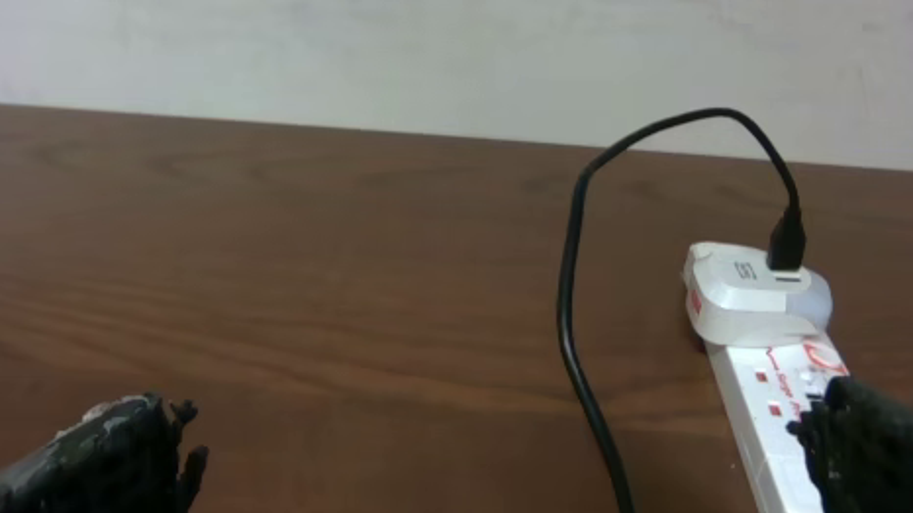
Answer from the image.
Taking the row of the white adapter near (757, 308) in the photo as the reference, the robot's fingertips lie below it.
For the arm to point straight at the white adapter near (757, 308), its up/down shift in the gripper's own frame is 108 millimetres down.
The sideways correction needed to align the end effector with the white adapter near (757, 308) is 142 millimetres right.
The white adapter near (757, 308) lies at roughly 329 millimetres from the camera.
